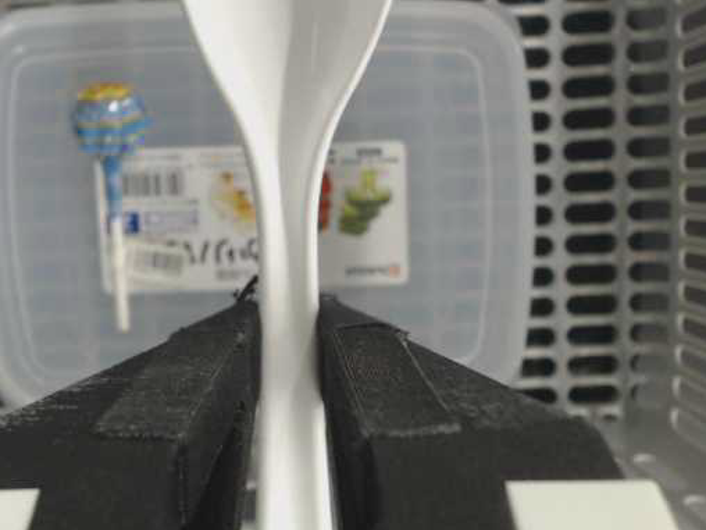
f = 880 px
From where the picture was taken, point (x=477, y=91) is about 33.3 centimetres away.
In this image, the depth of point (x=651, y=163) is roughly 41.8 centimetres.
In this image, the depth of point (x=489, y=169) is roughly 33.5 centimetres.
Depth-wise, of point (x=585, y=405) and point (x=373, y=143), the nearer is point (x=373, y=143).
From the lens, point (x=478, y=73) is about 33.2 centimetres away.
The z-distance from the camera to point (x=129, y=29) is 32.0 centimetres.
